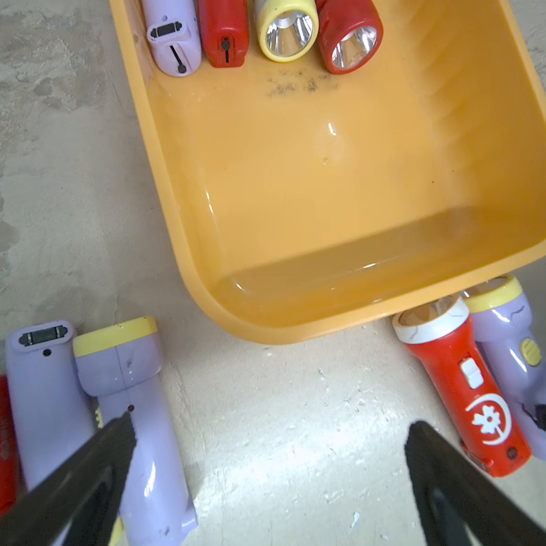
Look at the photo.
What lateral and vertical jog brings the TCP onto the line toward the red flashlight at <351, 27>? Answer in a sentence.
Move 5.6 centimetres to the right and 13.2 centimetres up.
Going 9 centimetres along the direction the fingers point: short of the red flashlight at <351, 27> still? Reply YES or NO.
YES.
